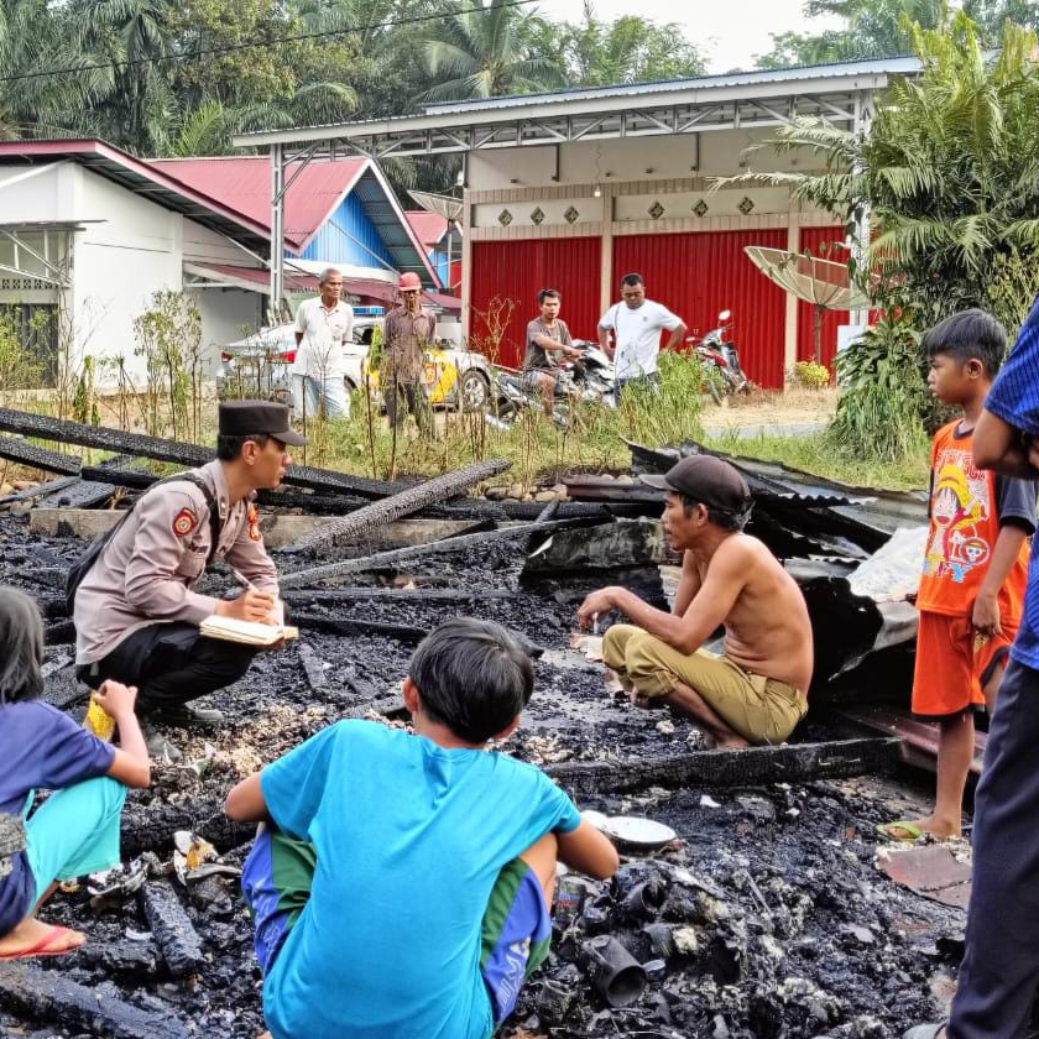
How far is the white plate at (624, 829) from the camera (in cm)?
437.9
